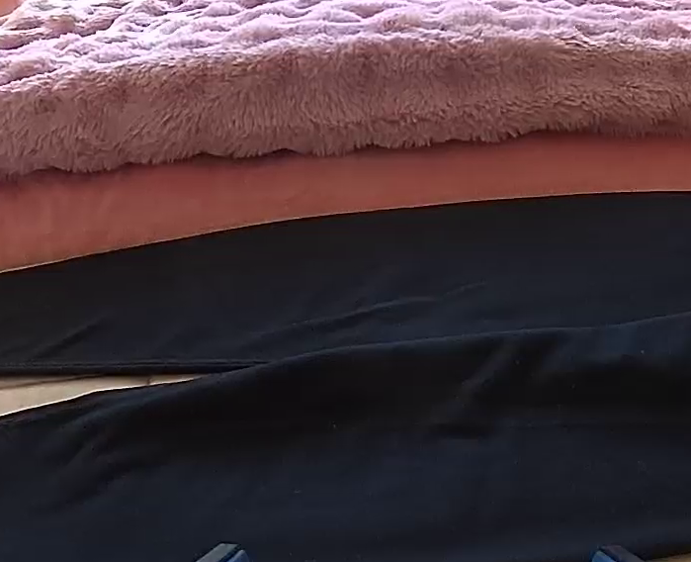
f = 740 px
In this photo, does the fluffy pink blanket at [416, 48] lie less than 100 cm from the point the shot was taken from? (yes/no)
Yes.
Which is nearer in depth, the point at [381, 4] or the point at [600, 206]? Tell me briefly.
The point at [600, 206].
What distance separates the point at [2, 366] from the fluffy pink blanket at [416, 48] in cm? Roughly is fine. Tell me briefly.
Straight line: 43 cm.
Is the point at [2, 366] further back in the scene than the point at [325, 116]? (yes/no)
No.
What is the depth value of the point at [237, 136] in cm? Roughly is fine. Tell me briefly.
The depth is 63 cm.
If I'm looking through this camera, how far away is the point at [112, 103] in cm? Roughly is fine. Tell me briefly.
It's about 62 cm away.
what is distance of the point at [604, 86] to the camera
Use cm. Roughly is fine. Tell me briefly.
63 cm.
